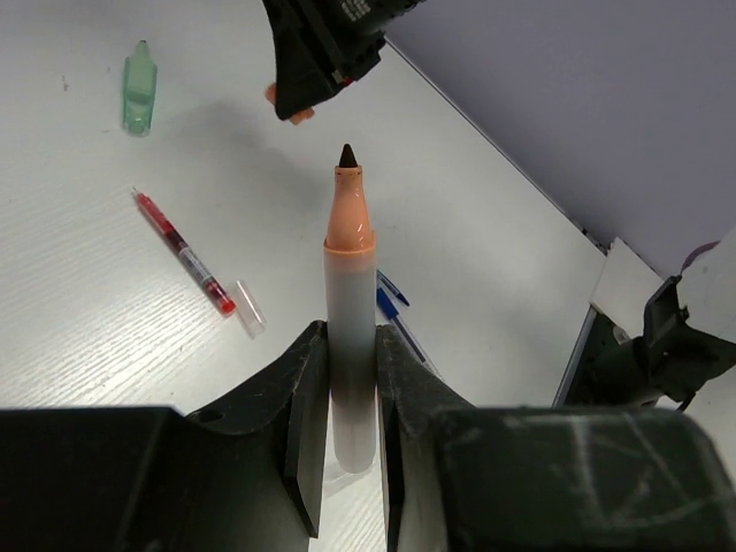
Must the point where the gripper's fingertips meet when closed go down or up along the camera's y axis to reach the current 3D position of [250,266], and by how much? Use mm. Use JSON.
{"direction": "up", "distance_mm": 29}

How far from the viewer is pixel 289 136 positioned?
0.46 meters

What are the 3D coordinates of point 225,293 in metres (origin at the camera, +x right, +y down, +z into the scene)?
(-0.107, 0.008, 0.332)

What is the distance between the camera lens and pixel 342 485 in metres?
0.31

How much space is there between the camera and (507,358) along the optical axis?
449 mm

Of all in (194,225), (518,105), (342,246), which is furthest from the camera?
(518,105)

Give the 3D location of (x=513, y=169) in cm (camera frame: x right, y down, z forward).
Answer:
(20.7, -16.4, 65.3)

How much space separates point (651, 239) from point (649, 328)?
314mm

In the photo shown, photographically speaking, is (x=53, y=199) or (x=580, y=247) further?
(x=580, y=247)

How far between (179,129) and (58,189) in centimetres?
11.8

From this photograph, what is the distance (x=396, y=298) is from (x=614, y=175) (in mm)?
439

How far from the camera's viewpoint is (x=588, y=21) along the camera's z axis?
0.57 metres

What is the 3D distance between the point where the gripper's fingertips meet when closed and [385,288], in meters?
0.27

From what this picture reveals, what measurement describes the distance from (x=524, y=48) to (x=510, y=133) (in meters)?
0.12

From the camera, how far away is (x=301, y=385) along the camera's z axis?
9.2 cm

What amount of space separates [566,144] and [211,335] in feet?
1.91

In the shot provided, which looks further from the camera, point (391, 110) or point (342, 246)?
point (391, 110)

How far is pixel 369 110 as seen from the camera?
0.55 m

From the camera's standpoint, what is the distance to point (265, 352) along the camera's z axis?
0.33 m

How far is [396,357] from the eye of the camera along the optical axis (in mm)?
109

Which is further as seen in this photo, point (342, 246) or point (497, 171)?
point (497, 171)

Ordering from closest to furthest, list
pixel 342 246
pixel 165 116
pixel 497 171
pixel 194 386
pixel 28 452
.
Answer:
pixel 28 452, pixel 342 246, pixel 194 386, pixel 165 116, pixel 497 171

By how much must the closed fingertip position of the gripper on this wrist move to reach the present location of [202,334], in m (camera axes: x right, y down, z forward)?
(-0.112, 0.020, 0.164)

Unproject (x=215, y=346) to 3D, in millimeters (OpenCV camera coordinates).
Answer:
(-109, 45, 313)

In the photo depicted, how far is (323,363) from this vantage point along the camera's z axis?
10.6 centimetres

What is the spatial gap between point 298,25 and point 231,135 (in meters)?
0.13

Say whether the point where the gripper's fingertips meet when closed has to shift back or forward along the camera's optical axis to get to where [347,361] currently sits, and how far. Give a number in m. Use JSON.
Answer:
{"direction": "back", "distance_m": 0.021}
